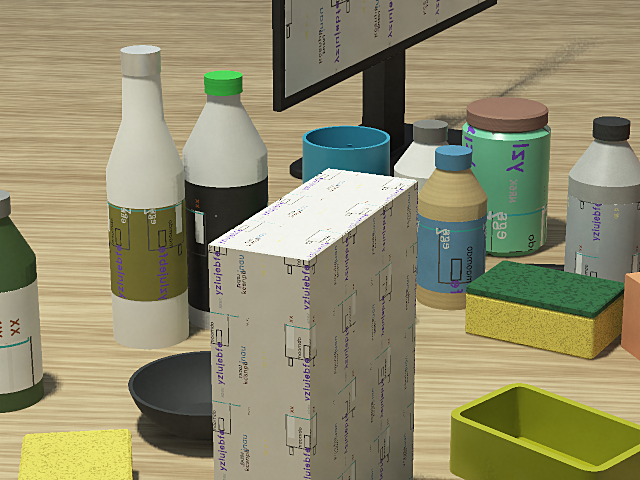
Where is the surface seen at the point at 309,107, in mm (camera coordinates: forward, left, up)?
(2001, 13, 159)

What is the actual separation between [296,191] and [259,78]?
1.184 metres

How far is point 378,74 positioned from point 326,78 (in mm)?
160

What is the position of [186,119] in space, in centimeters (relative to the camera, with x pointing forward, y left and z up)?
(195.0, 15.6, 14.1)

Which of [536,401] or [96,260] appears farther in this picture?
[96,260]

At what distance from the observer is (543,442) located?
113.4 centimetres

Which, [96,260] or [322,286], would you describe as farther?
[96,260]

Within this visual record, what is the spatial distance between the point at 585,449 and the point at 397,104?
73.4 centimetres

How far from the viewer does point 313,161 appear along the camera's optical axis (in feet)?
4.794

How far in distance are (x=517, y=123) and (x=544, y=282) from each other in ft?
0.626

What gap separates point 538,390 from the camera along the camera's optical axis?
44.47 inches

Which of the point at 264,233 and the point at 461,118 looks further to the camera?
the point at 461,118

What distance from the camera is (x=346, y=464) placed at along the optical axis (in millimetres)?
949

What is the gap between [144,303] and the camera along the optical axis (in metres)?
1.289

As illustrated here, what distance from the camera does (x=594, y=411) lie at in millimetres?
1098

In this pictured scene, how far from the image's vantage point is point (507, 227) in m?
1.486

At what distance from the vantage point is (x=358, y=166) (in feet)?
4.759
